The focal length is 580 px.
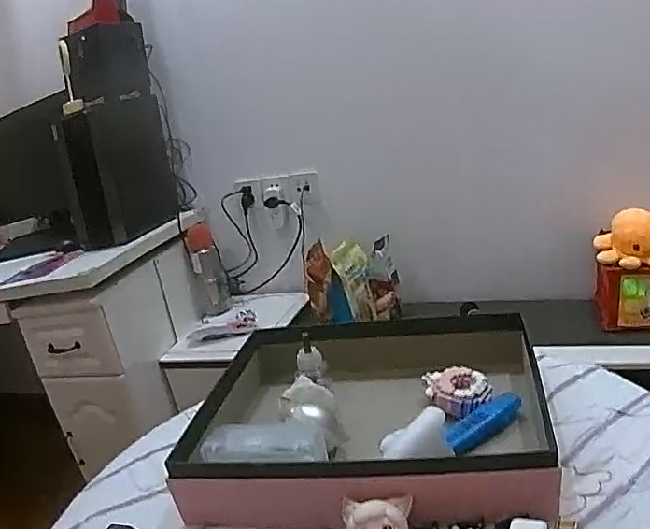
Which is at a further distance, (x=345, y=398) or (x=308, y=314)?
(x=308, y=314)

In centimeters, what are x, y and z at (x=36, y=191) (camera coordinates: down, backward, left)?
(-26.3, -166.0, 90.9)

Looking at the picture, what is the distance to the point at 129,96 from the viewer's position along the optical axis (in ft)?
4.731

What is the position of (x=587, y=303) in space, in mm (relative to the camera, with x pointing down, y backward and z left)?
(86, -1406, -689)

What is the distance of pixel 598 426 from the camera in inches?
16.80

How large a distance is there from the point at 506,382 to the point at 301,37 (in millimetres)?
1216

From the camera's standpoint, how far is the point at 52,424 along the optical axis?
2096 mm

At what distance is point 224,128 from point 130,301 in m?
0.566

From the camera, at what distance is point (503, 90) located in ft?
4.461

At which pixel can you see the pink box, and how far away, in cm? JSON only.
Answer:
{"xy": [276, 500], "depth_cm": 37.9}

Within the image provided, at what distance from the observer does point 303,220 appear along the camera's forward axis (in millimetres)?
1618

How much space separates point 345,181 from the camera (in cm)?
155.5

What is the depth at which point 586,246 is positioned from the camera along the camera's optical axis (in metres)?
1.406

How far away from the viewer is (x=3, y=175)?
1.689m

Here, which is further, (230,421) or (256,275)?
(256,275)

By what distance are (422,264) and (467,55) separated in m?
0.575

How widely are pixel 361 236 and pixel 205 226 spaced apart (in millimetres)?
439

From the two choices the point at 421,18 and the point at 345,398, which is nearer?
the point at 345,398
